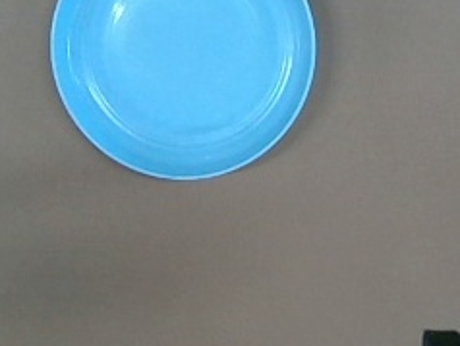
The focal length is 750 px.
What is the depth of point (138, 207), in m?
0.593
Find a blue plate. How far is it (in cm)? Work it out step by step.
Location: (182, 22)
Edges: (51, 47), (314, 47)
Apparent size = 314 - 51 = 263 px
Physical size ≈ 19.6 cm
Distance = focal length * physical size / apparent size = 750 * 19.6 / 263 = 55.9 cm
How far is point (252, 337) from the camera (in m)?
0.598
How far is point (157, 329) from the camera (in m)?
0.602
